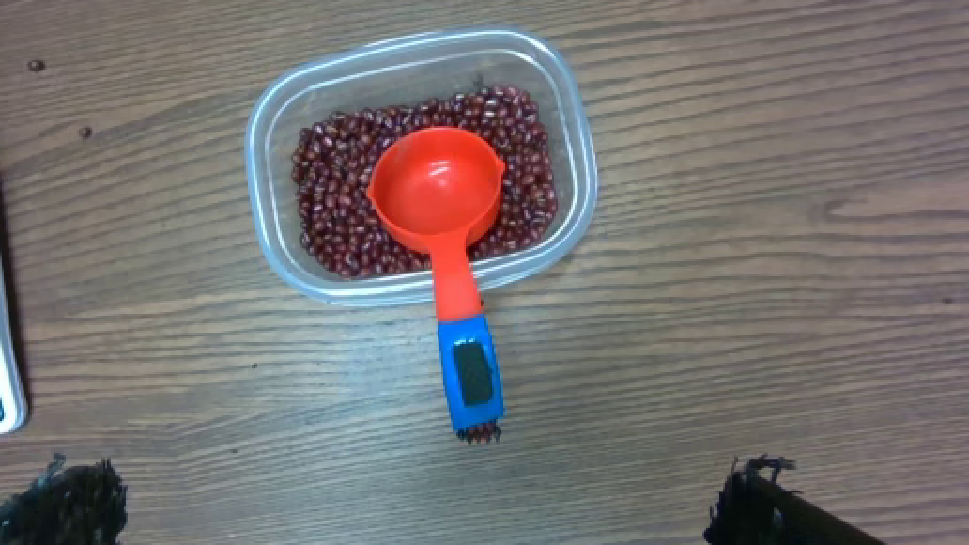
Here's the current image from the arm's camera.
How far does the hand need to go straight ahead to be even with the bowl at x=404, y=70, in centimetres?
23.7 cm

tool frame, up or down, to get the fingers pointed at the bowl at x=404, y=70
up

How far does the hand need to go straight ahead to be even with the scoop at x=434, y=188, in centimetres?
23.5 cm

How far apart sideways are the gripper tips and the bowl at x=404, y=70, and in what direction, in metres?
left by 0.011 m

